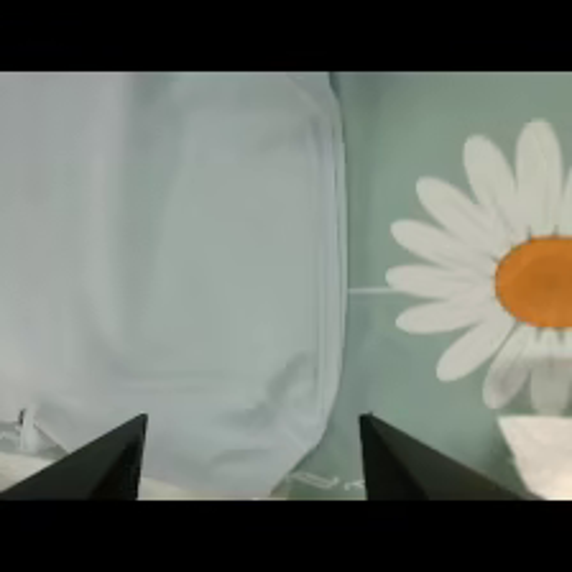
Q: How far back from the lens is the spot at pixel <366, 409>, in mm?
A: 291 millimetres
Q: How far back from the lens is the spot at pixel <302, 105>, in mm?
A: 226 millimetres
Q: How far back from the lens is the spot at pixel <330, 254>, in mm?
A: 252 millimetres
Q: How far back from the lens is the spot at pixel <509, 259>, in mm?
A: 222 millimetres
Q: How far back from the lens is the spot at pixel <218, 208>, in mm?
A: 266 millimetres
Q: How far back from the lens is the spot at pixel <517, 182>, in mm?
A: 206 millimetres
